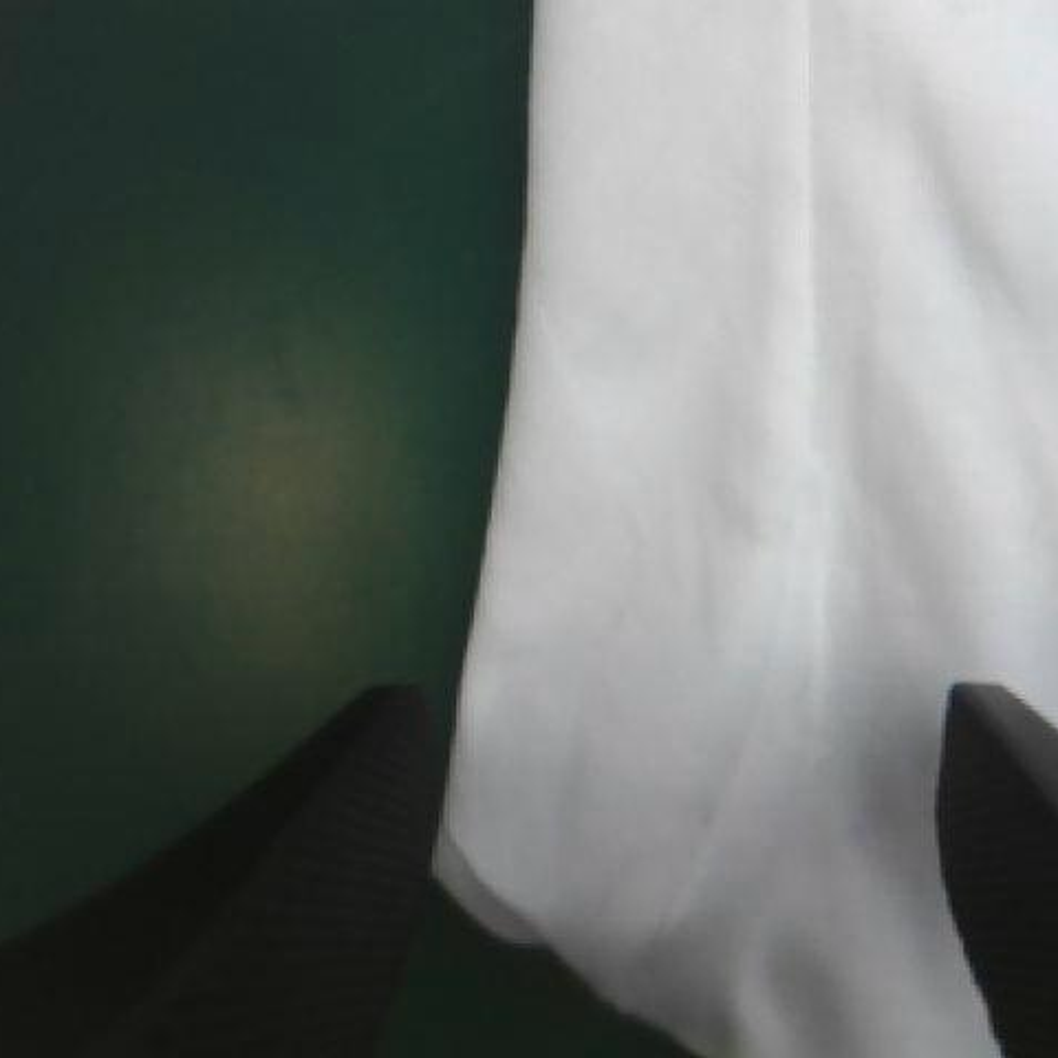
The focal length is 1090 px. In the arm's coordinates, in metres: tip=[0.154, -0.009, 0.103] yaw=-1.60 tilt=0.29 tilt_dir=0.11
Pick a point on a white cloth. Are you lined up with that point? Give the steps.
White cloth: pixel (957, 351)
Spot straight below the gripper: (700, 693)
Offset right in the picture ≈ 0.035 m
Offset up in the picture ≈ 0.045 m
Picture right, in the arm's axes = (cos(yaw), sin(yaw)) = (cos(-1.60), sin(-1.60)) = (-0.029, -1.000)
Picture up, in the arm's axes = (-sin(yaw), cos(yaw)) = (1.000, -0.029)
Move = offset right * picture right + offset up * picture up = 0.035 * (-0.029, -1.000) + 0.045 * (1.000, -0.029) = (0.044, -0.036) m
Target = tip + move = (0.154, -0.009) + (0.044, -0.036) = (0.198, -0.045) m
Length of the move = sqrt(0.044^2 + (-0.036)^2) = 0.057 m
Lined up (within 0.02 m)? 0.057 >= 0.02, so no
